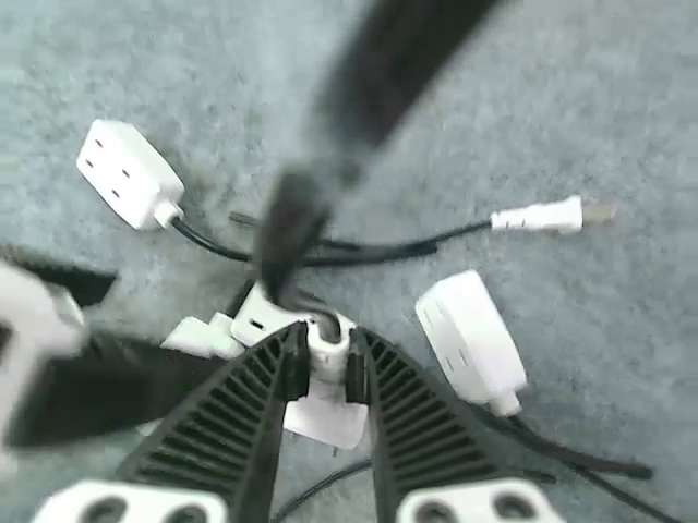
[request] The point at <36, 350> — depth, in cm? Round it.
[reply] Around 11 centimetres.
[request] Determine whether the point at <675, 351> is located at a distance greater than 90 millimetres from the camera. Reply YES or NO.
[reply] YES.
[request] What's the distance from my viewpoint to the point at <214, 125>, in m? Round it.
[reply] Around 0.27 metres.
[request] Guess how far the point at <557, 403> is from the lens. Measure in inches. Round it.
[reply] Around 8 inches.
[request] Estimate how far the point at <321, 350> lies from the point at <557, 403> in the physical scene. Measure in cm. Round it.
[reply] Around 14 centimetres.
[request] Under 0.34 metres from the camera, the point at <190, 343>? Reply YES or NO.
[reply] YES.
